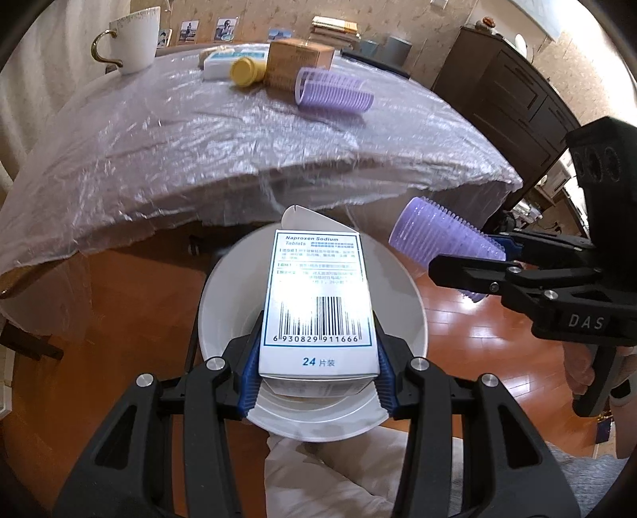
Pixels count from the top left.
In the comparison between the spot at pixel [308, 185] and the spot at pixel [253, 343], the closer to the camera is the spot at pixel [253, 343].
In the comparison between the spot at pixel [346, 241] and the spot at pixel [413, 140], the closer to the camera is the spot at pixel [346, 241].
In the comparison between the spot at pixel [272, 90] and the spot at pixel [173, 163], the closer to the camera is the spot at pixel [173, 163].
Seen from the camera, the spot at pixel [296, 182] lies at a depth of 0.159 meters.
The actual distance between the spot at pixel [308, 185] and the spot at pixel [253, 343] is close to 0.111 meters.
